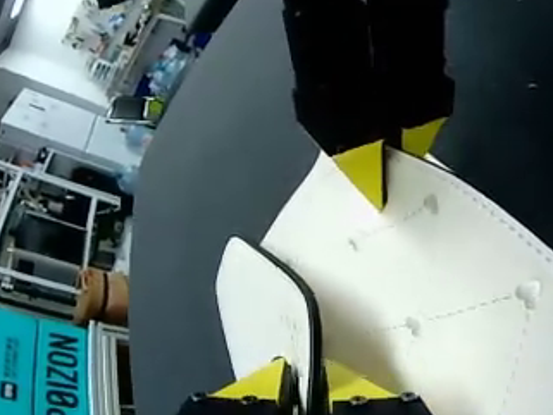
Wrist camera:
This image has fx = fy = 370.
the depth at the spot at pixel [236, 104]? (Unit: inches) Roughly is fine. 16 inches
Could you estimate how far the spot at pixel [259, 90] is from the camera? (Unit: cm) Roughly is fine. 36 centimeters
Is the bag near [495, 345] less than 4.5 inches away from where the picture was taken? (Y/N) Y
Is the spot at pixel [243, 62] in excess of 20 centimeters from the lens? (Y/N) Y
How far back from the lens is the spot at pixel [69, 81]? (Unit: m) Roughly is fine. 4.43 meters
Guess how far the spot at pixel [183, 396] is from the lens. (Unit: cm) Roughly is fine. 30 centimeters
